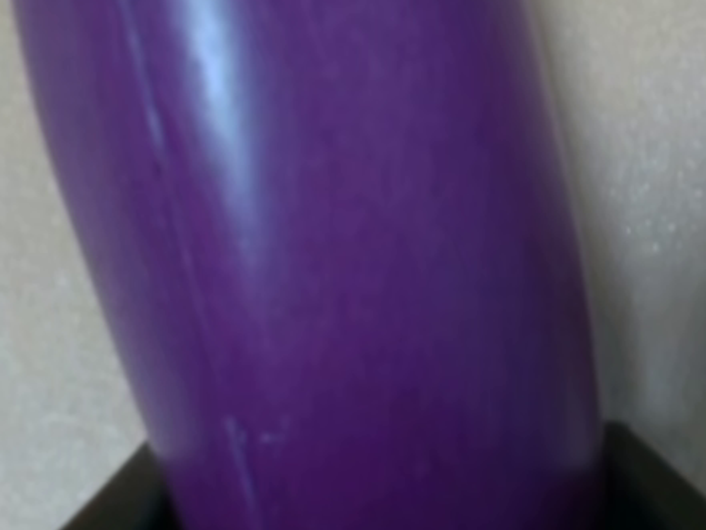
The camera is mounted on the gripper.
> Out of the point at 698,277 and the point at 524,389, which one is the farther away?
the point at 698,277
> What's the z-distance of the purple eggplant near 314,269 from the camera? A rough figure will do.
8 cm
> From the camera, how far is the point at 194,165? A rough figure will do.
8 cm
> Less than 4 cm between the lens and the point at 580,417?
nope
